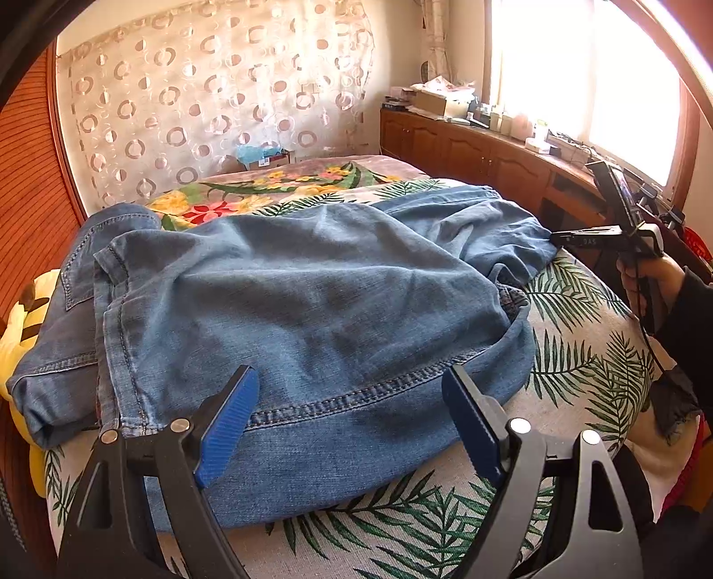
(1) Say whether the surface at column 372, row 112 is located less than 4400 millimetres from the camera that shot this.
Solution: yes
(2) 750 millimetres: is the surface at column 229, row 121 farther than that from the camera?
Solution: yes
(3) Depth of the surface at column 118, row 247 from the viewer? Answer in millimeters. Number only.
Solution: 153
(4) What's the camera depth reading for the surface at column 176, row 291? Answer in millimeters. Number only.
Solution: 163
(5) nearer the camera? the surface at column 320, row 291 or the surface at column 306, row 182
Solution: surface at column 320, row 291
